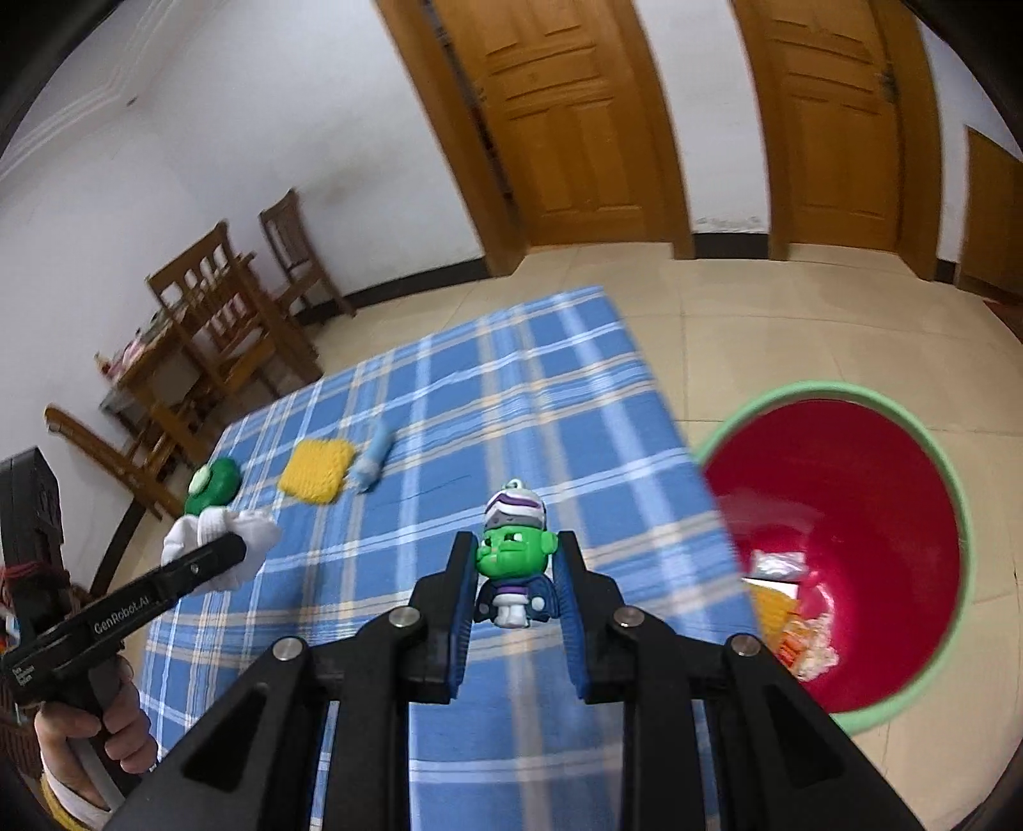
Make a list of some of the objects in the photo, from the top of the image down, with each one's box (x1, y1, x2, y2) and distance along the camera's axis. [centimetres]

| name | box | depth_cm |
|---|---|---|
| wooden chair | [260, 188, 356, 317] | 179.8 |
| wooden chair | [147, 221, 322, 398] | 113.1 |
| light blue tube | [348, 418, 394, 493] | 28.4 |
| yellow sponge | [277, 439, 355, 504] | 30.8 |
| green round plush toy | [184, 457, 242, 516] | 35.0 |
| clear plastic snack package | [776, 612, 839, 683] | 27.7 |

